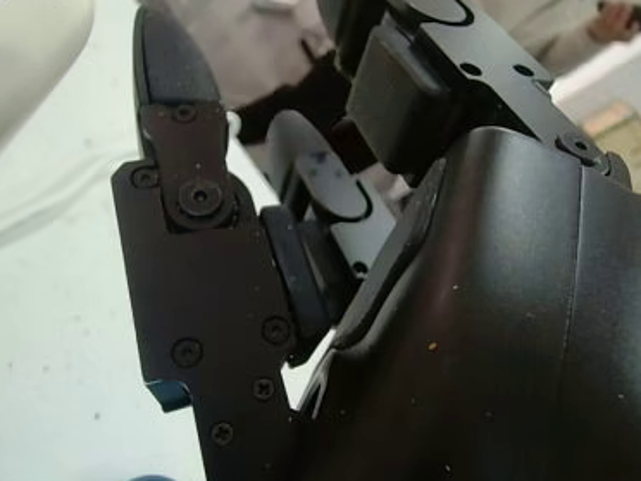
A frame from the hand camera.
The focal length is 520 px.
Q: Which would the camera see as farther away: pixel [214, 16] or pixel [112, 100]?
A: pixel [214, 16]
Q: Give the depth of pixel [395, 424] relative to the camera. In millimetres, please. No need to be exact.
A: 55
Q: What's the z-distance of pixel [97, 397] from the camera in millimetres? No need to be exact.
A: 261
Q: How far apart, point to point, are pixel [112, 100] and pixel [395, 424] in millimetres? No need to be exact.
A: 385
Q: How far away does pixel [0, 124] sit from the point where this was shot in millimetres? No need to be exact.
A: 99
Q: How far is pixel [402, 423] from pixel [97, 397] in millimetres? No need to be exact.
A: 248
